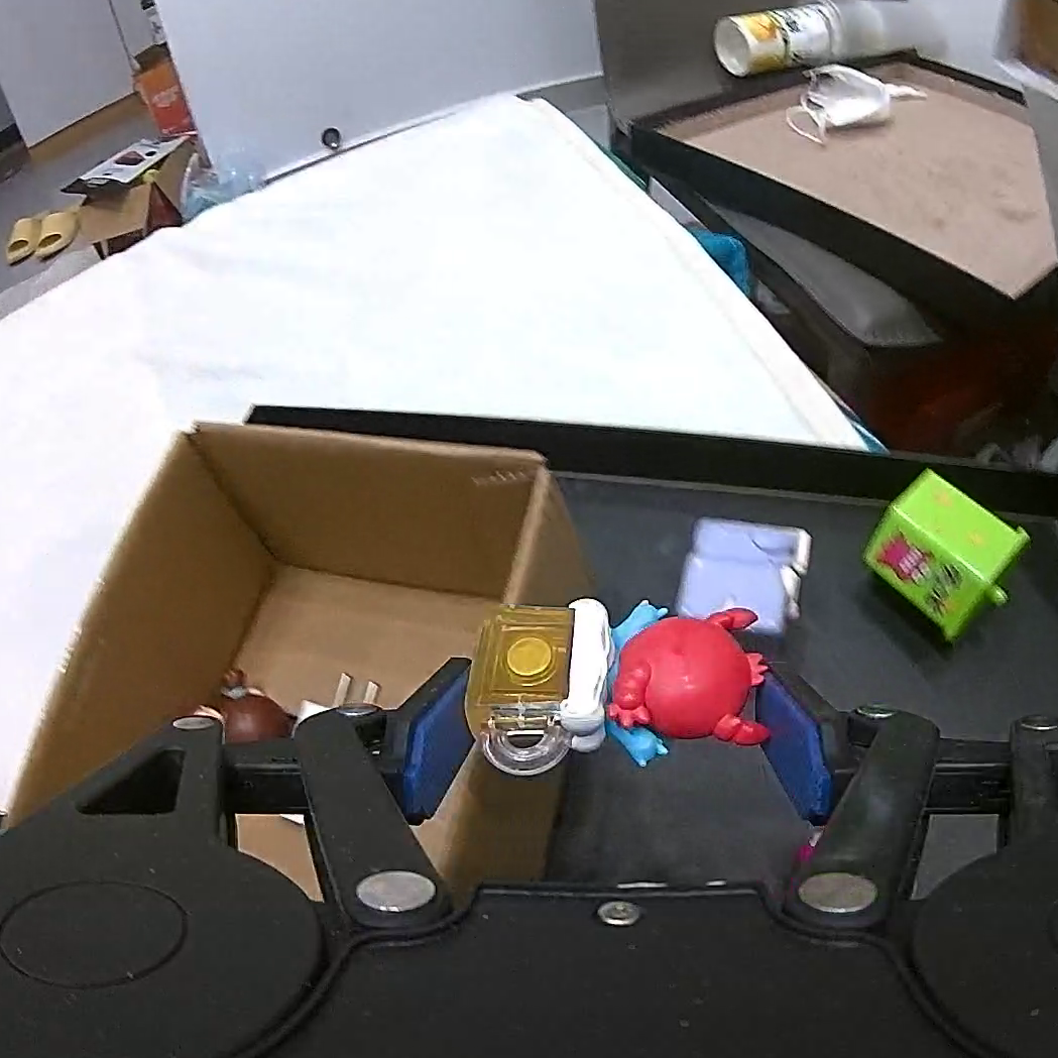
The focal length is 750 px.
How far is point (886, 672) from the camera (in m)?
0.287
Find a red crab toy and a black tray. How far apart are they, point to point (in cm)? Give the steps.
Red crab toy: at (684, 682), depth ≈ 12.3 cm
Black tray: at (1037, 655), depth ≈ 28.2 cm
Offset across the image ≈ 17.2 cm
Depth offset = 28.2 - 12.3 = 15.9 cm
Straight-line distance = √(offset across the image² + depth offset²) = √(17.2² + 15.9²) = 23.4 cm
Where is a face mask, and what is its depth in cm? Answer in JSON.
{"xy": [840, 99], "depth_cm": 61.6}
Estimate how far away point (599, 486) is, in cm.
34.8
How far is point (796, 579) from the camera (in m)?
0.269
